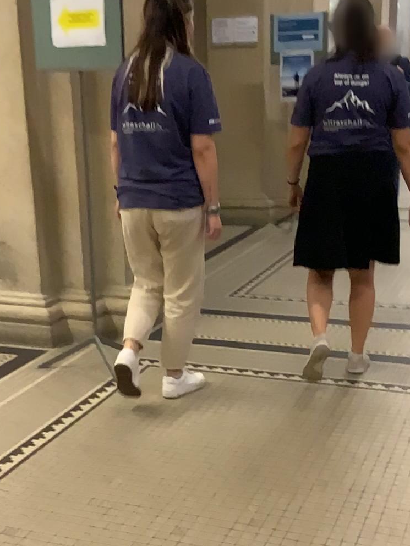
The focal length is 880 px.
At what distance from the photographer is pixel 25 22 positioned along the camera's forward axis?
445cm

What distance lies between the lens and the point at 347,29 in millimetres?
3836

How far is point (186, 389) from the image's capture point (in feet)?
13.2

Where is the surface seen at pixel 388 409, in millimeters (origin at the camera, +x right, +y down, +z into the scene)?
(795, 592, 3787)

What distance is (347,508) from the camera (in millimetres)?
2926

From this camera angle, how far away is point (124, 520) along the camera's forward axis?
287 cm

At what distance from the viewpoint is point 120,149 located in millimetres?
3667

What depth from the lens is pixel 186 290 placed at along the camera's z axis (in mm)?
3820

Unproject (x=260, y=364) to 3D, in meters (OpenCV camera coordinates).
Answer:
(0.28, 0.46, 4.39)

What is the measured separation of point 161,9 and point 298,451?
182cm

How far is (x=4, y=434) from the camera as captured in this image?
359 cm

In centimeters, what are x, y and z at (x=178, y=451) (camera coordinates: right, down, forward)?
(-11, 70, 341)

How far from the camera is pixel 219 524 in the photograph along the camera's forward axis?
284 cm
